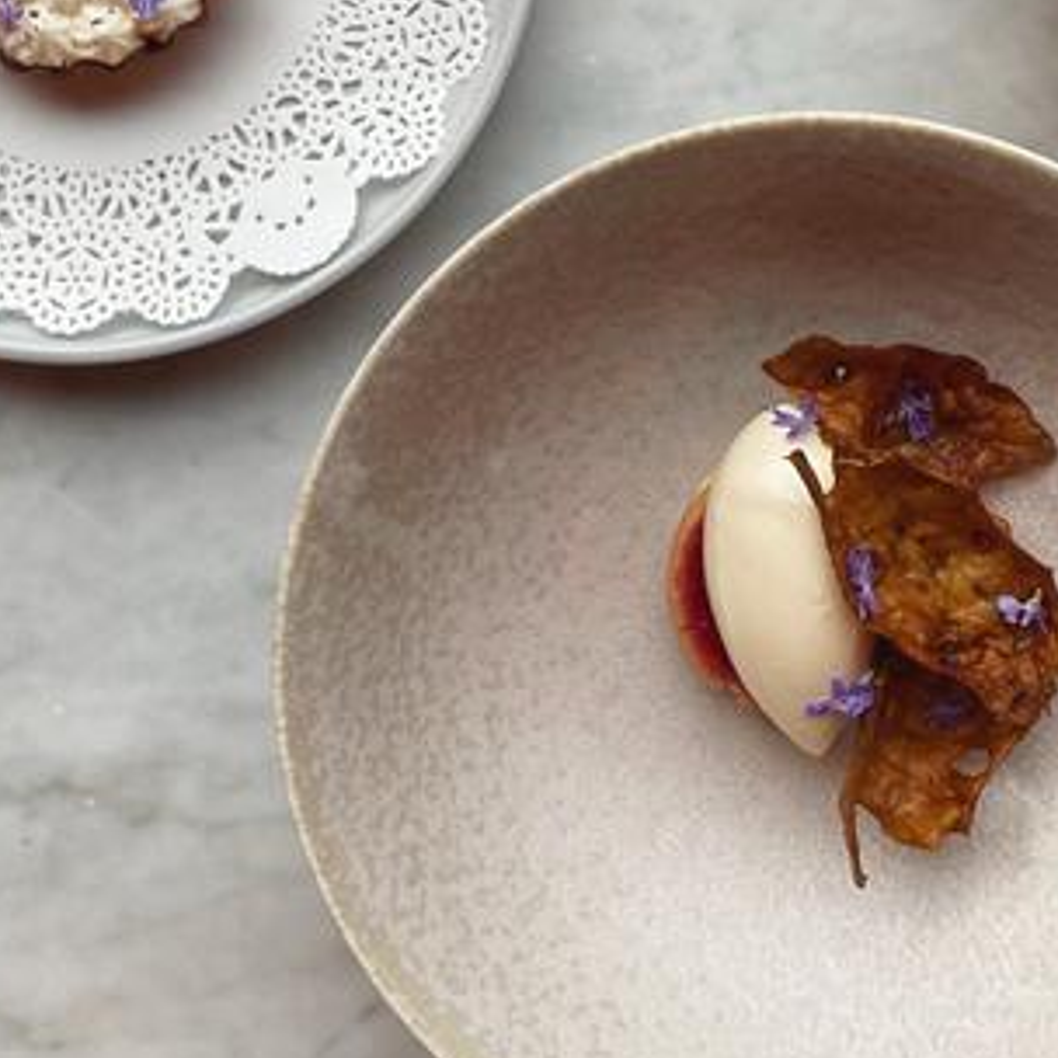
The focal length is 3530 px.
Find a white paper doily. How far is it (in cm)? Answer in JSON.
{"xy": [189, 106], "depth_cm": 69.0}
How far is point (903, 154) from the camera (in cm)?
66.4
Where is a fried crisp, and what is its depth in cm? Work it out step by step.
Position in the image: (917, 408)
Opposite edges: (770, 360), (1056, 454)
Size in pixels = √((1056 - 770)² + (454 - 360)²) = 301 px
True size ≈ 5.9 cm
Depth = focal length · true size / size in pixels = 3530 · 5.9 / 301 = 69.2 cm
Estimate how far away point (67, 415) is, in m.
0.701
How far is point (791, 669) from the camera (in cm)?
67.3
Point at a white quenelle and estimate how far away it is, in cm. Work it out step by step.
Position in the image: (781, 579)
Opposite edges: (753, 419), (816, 756)
Size in pixels = √((816 - 753)² + (756 - 419)²) = 343 px
True size ≈ 6.5 cm
Depth = focal length · true size / size in pixels = 3530 · 6.5 / 343 = 66.9 cm
